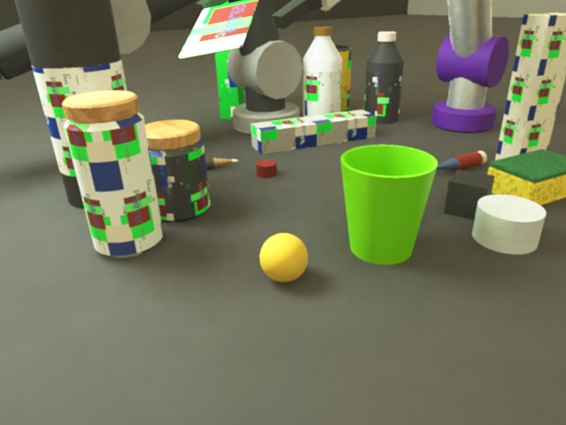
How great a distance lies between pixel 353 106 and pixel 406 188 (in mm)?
608

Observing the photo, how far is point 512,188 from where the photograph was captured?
479 mm

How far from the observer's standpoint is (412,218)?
36.1 cm

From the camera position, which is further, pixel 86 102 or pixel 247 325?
pixel 86 102

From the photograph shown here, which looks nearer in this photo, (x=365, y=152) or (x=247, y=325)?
(x=247, y=325)

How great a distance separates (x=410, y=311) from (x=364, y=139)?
0.421m

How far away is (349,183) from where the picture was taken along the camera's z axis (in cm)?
36.0

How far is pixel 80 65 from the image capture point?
16.95 inches

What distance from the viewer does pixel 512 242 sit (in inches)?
15.25

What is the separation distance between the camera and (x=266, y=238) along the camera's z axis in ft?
1.408

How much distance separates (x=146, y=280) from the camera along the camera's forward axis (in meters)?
0.372

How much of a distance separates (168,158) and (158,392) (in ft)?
0.751

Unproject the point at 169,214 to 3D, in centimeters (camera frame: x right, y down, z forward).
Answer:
(-11.8, 0.2, 45.4)

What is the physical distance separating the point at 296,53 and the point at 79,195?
0.408 m

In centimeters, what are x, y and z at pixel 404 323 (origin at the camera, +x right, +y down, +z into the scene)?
(8.7, 8.0, 31.6)

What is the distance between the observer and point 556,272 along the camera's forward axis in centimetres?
36.6

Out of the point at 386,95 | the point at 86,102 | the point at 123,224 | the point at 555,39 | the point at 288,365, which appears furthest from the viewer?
the point at 386,95
